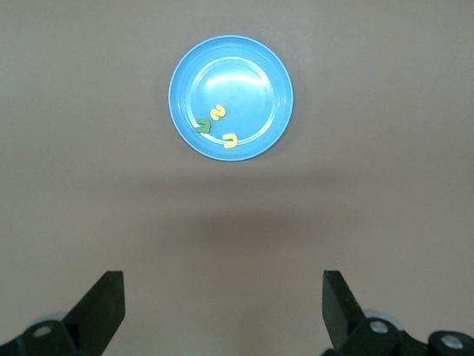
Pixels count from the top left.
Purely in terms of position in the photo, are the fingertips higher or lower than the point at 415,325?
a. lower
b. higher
b.
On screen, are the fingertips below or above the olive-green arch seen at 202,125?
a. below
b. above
a.
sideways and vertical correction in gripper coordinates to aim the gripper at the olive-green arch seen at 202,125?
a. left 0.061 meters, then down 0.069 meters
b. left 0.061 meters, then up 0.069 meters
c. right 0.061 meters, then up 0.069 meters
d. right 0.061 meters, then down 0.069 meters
b.
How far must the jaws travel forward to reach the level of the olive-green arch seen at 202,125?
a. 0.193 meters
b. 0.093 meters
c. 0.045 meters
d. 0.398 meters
d.
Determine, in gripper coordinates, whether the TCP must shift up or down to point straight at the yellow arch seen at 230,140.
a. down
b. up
b.
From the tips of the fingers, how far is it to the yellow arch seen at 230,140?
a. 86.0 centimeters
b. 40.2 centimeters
b.
